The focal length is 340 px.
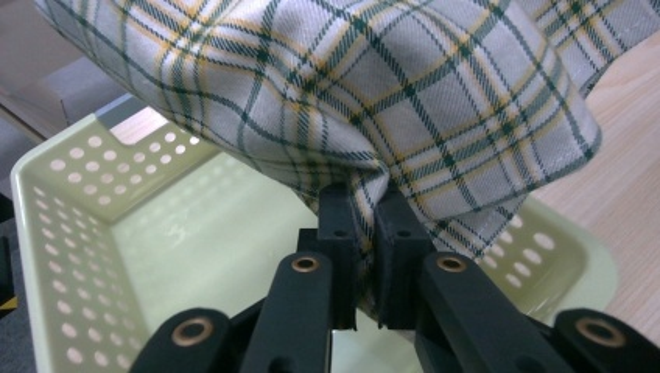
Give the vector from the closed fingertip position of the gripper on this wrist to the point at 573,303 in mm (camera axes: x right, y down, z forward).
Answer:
(78, 35, 7)

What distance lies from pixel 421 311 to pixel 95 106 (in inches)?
82.69

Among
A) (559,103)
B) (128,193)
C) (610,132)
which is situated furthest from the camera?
(128,193)

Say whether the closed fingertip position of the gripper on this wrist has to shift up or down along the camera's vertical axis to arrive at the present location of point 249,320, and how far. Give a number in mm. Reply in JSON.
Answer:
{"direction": "down", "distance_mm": 18}

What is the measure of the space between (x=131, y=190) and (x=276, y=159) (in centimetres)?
25.8

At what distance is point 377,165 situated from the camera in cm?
8.4

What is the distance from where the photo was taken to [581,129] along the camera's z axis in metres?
0.079

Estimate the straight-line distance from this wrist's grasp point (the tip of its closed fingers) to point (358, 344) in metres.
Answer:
0.123

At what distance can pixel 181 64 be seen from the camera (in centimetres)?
8.0

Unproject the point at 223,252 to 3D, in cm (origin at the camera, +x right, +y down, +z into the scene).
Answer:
(-8.1, 5.0, 25.7)

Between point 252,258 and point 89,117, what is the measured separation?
0.533 ft

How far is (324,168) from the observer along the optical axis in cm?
9.1

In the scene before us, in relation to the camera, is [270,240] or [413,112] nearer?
[413,112]

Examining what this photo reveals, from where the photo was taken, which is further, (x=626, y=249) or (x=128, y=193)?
(x=128, y=193)

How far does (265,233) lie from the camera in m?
0.259

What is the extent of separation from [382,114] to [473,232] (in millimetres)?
45

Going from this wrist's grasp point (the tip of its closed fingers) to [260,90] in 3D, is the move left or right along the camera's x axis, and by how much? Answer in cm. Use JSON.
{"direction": "left", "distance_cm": 2.6}

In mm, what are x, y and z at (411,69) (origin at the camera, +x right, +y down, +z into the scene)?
(18, -26, 75)

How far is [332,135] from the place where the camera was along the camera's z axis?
8.1cm

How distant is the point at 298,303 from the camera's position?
56mm

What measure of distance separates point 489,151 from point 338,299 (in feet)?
0.166

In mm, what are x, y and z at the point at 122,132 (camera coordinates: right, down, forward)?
(-186, -48, 300)

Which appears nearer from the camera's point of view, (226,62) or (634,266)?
(226,62)

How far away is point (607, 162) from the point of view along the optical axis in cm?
23.8

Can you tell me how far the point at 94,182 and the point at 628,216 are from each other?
0.387 meters

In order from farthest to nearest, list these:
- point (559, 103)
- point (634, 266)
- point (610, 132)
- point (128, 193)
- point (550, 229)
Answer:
1. point (128, 193)
2. point (610, 132)
3. point (634, 266)
4. point (550, 229)
5. point (559, 103)

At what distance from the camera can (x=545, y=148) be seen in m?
0.081
